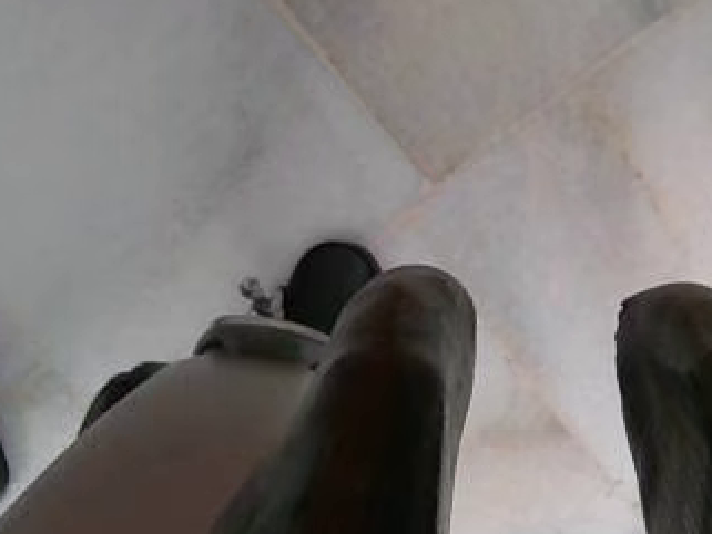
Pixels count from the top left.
Say the depth of the surface at (340, 54). [cm] Reply in plain English.
Answer: From where the picture was taken, the surface at (340, 54) is about 63.4 cm away.
What's the depth of the surface at (282, 111) in this frame? [cm] Reply in plain English.
Answer: In this image, the depth of the surface at (282, 111) is roughly 64.2 cm.
Now find how far the surface at (282, 111) is from the surface at (513, 282). [cm] Reply in plain English.
Answer: In the real scene, the surface at (513, 282) and the surface at (282, 111) are separated by 20.4 cm, point to point.
Depth reading at the surface at (562, 127)? [cm] Reply in plain English.
Answer: The camera depth at the surface at (562, 127) is 61.9 cm.
Please compute the straight-line distance between the surface at (375, 200) and the surface at (393, 58). [cm] Reply in plain English.
Answer: Between the surface at (375, 200) and the surface at (393, 58), the distance is 10.1 cm.
Is the surface at (375, 200) in excess of 90 cm from the lens?
Answer: no
distance camera the surface at (393, 58)
[cm] Reply in plain English.
Answer: The photo places the surface at (393, 58) at a depth of 63.0 cm.
Is the surface at (138, 47) at less than 30 cm from the camera?
Answer: no
